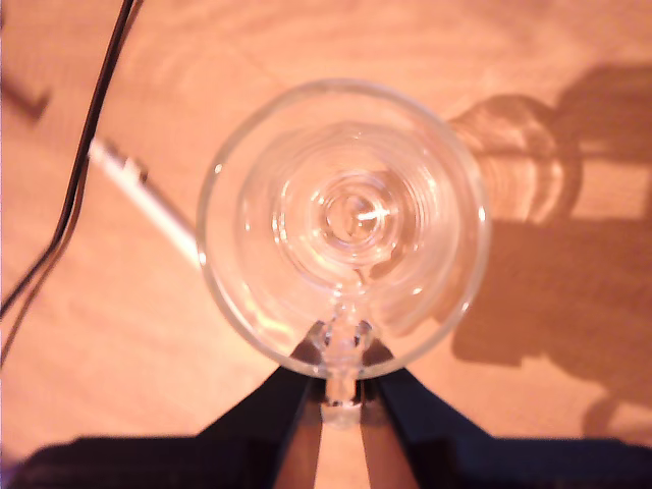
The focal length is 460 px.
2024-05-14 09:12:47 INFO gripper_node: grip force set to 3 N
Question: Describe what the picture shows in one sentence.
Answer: A black two-fingered gripper holds a clear glass cup by its handle, seen from above a wooden surface with a white pen-like object and a dark cable to the left.

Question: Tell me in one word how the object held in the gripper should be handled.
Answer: Gently

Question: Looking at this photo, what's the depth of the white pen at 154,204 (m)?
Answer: Approx. 0.241 meters

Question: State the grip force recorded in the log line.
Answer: The log line gives a grip force of 3 N.

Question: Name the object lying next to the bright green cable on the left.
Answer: The cable is black, not green; a slim white pen-like object lies beside it.

